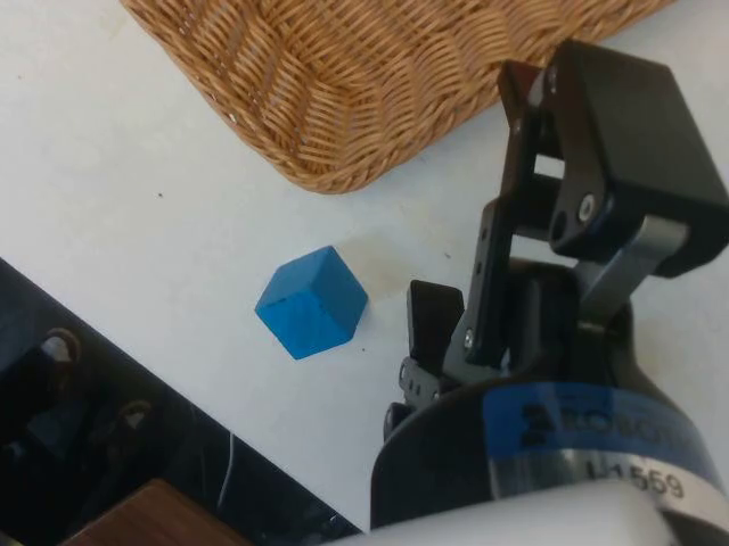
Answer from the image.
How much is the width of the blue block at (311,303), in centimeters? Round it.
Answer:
About 7 cm
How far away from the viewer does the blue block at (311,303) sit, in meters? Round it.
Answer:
About 0.44 m
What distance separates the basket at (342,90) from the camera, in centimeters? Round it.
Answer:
About 39 cm
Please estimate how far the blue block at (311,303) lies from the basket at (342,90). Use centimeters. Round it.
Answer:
About 13 cm
